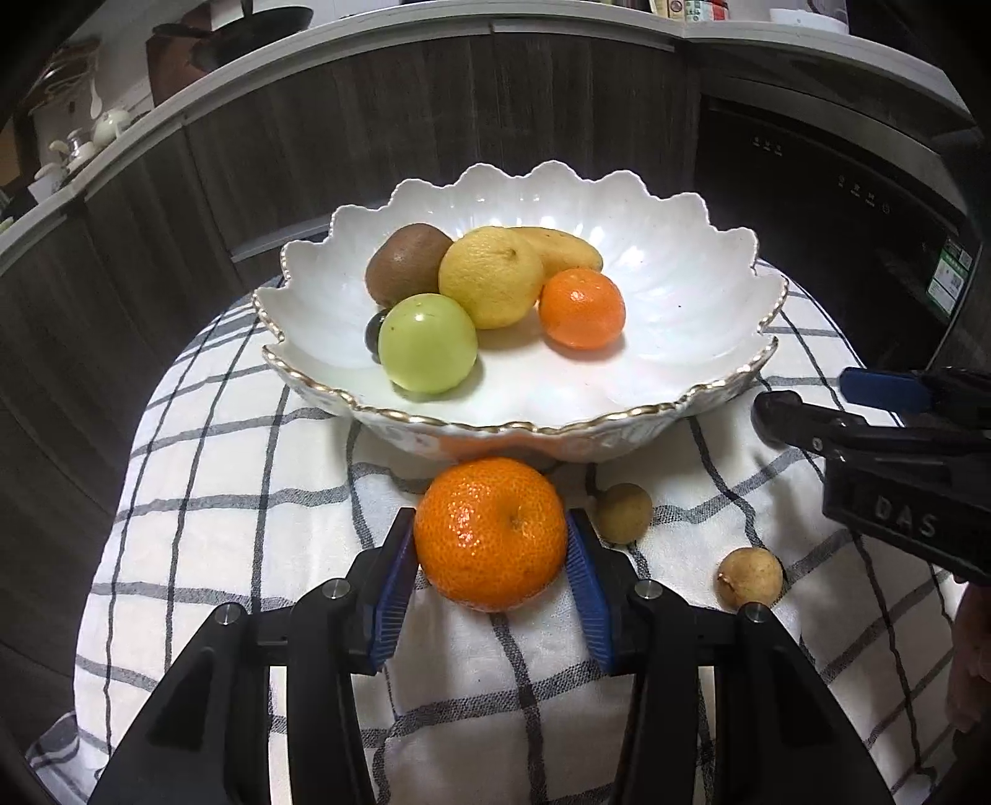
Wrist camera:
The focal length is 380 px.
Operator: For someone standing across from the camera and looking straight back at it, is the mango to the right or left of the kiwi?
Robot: left
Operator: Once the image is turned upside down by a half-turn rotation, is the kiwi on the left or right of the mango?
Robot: right
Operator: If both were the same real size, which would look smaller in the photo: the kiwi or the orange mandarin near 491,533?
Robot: the kiwi
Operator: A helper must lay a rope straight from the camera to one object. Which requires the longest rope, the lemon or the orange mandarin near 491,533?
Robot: the lemon
